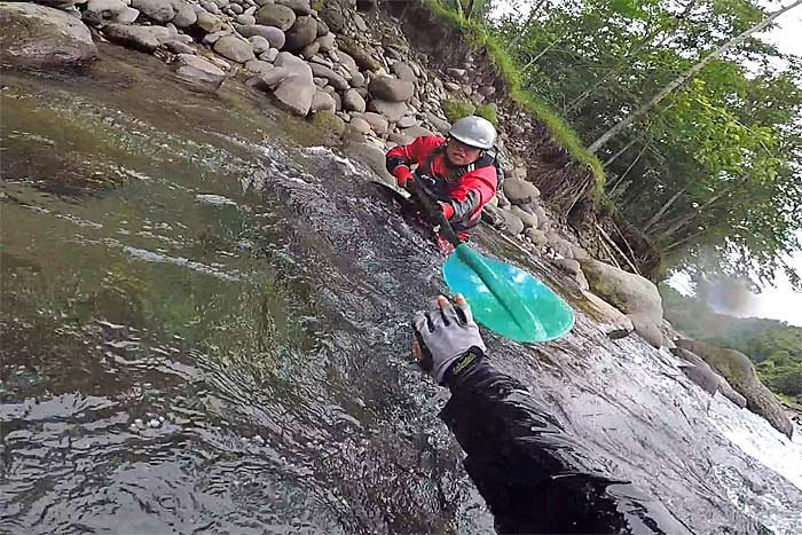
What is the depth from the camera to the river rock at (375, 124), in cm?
601.2
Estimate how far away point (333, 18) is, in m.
6.86
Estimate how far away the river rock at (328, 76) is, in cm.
585.9
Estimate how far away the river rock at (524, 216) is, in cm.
715.0
